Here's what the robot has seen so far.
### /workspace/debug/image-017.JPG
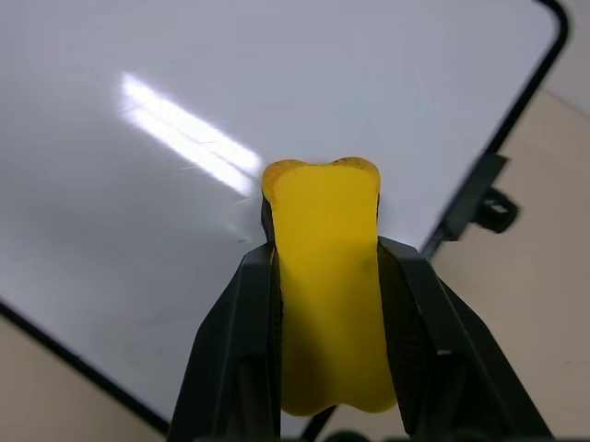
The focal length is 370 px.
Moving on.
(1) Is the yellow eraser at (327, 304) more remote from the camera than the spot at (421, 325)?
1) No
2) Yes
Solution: 2
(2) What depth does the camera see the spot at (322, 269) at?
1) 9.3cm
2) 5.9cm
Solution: 1
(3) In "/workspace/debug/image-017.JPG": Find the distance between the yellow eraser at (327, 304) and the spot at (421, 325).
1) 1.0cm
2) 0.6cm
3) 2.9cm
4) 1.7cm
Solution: 3
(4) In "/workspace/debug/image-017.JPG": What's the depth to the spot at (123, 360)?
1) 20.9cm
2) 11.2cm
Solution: 2
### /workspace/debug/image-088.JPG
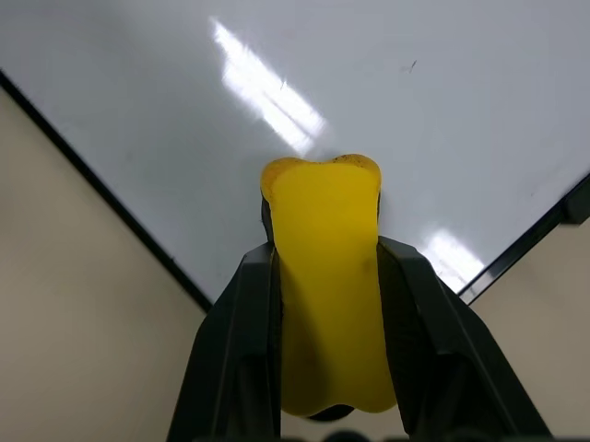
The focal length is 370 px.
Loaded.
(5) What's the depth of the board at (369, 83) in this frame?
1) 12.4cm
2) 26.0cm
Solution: 1
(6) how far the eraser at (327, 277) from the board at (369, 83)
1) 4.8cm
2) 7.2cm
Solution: 2
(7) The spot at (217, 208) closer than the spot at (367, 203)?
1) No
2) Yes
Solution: 1
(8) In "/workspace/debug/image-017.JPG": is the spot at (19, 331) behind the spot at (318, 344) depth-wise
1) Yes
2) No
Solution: 1
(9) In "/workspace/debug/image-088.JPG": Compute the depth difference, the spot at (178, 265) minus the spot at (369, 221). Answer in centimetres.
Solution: 3.1cm
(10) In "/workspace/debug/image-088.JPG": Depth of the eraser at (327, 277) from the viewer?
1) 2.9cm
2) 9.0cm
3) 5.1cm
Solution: 2
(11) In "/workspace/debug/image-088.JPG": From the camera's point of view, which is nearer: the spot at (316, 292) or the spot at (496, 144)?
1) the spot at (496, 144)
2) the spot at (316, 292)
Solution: 2
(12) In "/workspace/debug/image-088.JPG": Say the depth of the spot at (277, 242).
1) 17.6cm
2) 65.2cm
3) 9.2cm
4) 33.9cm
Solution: 3
